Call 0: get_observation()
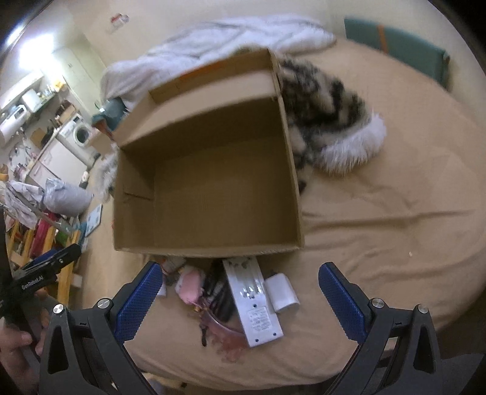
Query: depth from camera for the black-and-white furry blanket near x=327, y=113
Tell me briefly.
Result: Depth: 28.0 centimeters.
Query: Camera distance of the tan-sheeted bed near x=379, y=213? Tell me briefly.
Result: The camera is 22.8 centimeters from the tan-sheeted bed near x=379, y=213.
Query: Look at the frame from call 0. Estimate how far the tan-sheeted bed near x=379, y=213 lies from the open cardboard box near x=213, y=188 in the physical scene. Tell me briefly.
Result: Estimated: 27.6 centimeters.
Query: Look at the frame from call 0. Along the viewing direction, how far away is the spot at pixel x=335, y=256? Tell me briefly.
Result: Depth: 22.6 centimeters.
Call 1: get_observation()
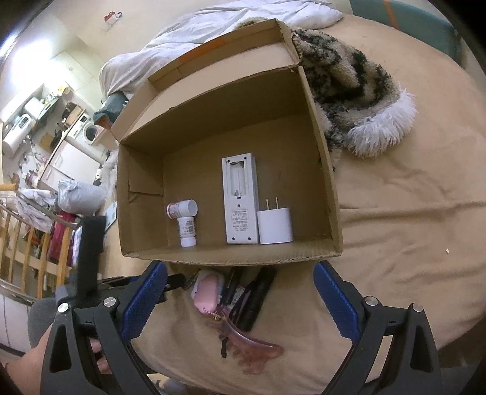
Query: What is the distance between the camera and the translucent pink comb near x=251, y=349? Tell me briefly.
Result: Looks like 18.0 centimeters.
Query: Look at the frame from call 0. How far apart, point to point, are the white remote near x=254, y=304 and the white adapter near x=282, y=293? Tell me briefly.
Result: Approximately 3.8 centimeters.
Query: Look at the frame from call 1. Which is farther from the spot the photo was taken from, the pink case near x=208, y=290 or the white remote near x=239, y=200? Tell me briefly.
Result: The white remote is further.
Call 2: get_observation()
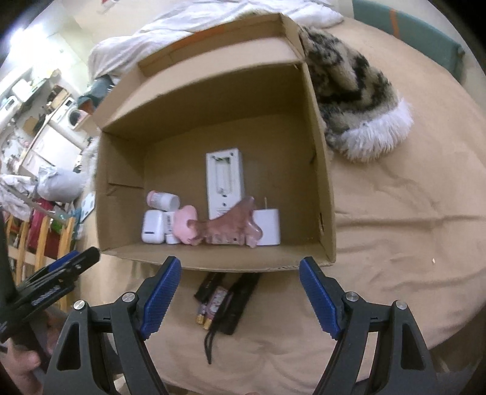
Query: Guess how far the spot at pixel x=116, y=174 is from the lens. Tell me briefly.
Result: 23.7 centimeters.
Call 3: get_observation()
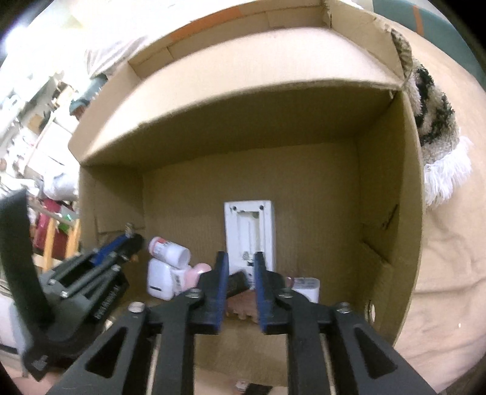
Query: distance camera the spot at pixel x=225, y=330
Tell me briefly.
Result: It's about 15.4 centimeters away.
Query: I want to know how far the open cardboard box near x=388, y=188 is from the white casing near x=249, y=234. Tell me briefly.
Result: Estimated: 12.4 centimeters.
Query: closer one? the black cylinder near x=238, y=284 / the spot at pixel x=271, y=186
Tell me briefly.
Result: The black cylinder near x=238, y=284 is the nearer one.
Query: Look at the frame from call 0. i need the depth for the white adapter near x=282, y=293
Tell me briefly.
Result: It's about 19.6 centimeters away.
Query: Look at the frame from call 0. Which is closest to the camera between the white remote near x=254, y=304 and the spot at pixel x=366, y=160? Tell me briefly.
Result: The white remote near x=254, y=304, I think.
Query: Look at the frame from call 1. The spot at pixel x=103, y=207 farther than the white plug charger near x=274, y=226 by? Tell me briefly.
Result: Roughly 135.1 centimeters farther from the camera.
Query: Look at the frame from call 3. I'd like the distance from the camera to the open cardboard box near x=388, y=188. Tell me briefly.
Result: That's 9.2 centimeters.
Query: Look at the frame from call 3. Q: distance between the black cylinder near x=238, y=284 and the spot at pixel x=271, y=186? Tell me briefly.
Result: About 9.5 centimeters.
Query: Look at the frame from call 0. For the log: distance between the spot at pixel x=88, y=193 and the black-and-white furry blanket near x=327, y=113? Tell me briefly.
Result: I'd say 223.3 centimeters.
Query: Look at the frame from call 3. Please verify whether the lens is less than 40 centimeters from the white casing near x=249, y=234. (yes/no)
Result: Yes
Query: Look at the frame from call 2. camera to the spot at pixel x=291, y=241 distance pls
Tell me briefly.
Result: Somewhere near 21.6 centimeters.
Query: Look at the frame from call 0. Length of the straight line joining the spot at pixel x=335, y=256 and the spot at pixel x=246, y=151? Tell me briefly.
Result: They're about 21.7 centimeters apart.
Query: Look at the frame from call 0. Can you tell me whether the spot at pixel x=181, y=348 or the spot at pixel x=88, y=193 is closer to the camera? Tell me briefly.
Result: That's the spot at pixel x=181, y=348.
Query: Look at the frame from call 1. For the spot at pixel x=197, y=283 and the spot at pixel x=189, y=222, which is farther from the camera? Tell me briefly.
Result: The spot at pixel x=189, y=222 is more distant.
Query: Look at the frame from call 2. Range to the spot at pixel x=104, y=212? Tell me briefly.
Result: I'd say 21.4 centimeters.
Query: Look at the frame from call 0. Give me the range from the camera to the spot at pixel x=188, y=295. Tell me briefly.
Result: Roughly 22.2 centimeters.
